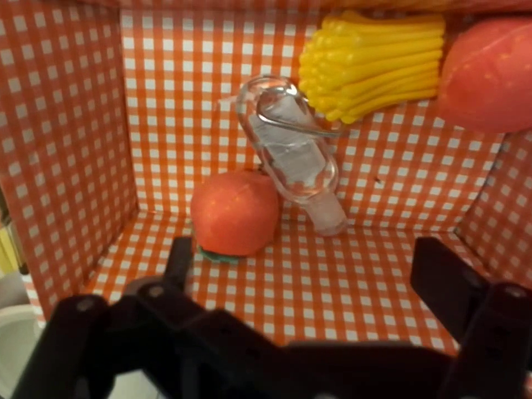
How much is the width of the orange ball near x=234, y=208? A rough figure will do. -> Approx. 50 millimeters.
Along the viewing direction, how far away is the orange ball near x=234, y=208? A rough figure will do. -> Approx. 214 millimeters.
